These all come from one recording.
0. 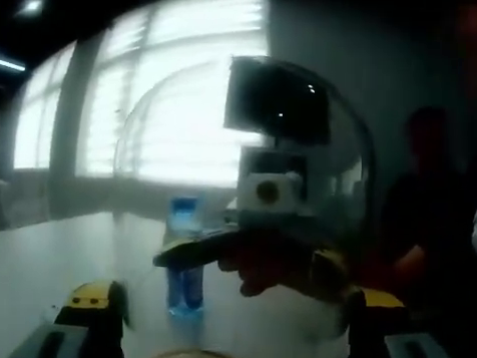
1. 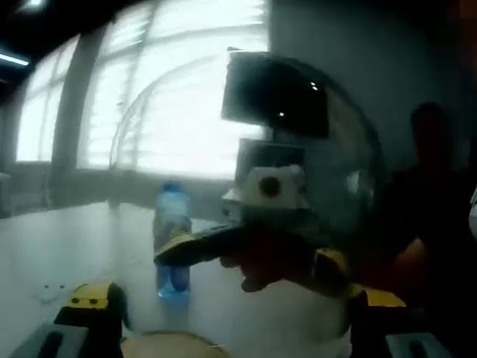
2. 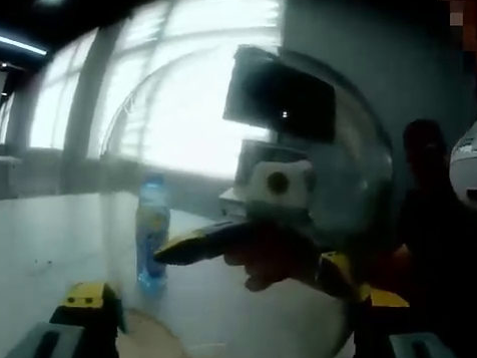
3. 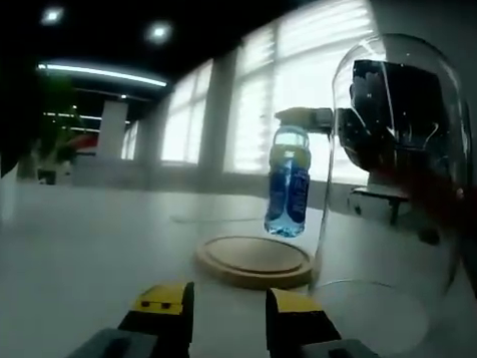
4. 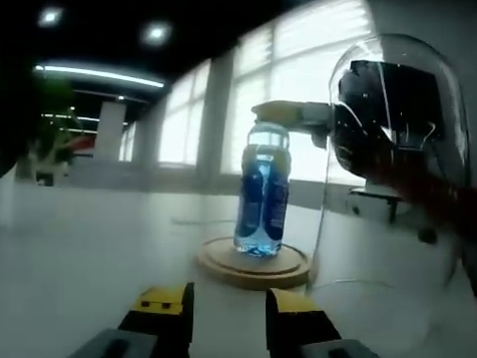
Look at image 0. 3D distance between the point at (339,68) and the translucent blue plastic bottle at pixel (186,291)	1.4 m
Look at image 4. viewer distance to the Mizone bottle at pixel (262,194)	0.3 m
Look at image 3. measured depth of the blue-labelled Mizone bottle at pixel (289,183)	0.3 m
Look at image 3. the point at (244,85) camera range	2.3 m
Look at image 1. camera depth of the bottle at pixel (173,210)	0.3 m
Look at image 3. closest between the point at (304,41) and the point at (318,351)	the point at (318,351)
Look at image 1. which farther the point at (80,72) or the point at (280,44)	the point at (80,72)
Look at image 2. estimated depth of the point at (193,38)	1.5 m
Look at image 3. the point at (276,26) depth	1.9 m
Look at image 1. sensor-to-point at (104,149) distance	1.6 m
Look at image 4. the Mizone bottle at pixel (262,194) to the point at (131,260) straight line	0.2 m
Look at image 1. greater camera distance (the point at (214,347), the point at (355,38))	the point at (355,38)
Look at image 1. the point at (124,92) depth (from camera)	1.5 m
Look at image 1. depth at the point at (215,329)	0.3 m
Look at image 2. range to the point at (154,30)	1.6 m
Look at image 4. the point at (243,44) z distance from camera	2.3 m
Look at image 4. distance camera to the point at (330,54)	1.4 m
